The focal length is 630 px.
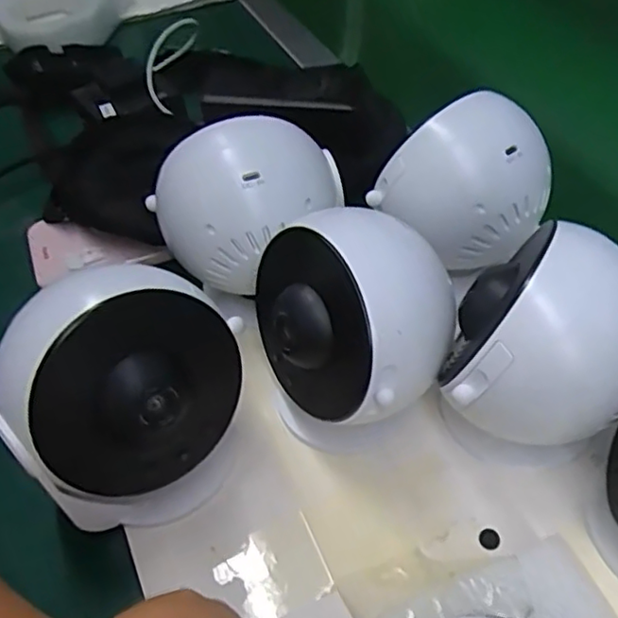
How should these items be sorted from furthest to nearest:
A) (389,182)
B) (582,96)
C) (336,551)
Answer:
(582,96), (389,182), (336,551)

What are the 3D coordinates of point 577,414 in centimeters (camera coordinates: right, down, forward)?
(12.2, 4.8, 27.5)

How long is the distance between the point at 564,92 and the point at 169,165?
1.844 metres

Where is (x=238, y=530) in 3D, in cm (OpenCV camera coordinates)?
(-3.6, 11.6, 32.6)

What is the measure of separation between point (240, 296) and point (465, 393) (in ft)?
0.566

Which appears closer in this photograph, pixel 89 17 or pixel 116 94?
pixel 116 94

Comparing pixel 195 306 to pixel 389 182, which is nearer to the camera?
pixel 195 306

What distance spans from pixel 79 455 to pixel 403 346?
148 millimetres

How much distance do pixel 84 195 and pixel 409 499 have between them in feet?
1.067

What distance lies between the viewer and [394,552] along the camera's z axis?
0.304 meters

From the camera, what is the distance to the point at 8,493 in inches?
18.05

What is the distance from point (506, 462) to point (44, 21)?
2.284 ft

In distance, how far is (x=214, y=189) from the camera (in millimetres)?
344

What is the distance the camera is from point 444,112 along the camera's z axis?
0.352 meters

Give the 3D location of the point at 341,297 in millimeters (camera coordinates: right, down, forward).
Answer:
(18, -6, 327)

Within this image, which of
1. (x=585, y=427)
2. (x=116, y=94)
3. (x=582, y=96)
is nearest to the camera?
(x=585, y=427)

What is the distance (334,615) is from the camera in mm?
290

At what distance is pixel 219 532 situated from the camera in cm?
32.6

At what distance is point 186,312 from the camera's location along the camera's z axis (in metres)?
0.291

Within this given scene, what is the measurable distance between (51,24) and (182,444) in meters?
0.609

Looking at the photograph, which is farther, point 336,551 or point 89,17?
point 89,17

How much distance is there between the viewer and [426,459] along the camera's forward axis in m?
0.340

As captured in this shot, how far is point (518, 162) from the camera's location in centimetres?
34.2
